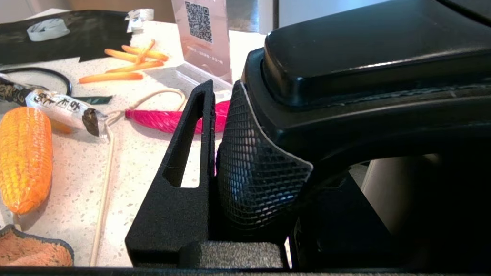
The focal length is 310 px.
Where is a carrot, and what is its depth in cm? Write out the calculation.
Position in the image: (109, 76)
Edge pixels: (79, 79), (142, 75)
Span in pixels = sqrt((142 - 79)^2 + (79 - 75)^2) = 63 px
Real span: about 9.4 cm
Depth = focal length * real span / span in pixels = 310 * 9.4 / 63 = 46.3 cm
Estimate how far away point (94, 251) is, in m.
0.23
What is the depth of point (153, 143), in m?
0.32
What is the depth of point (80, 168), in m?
0.30
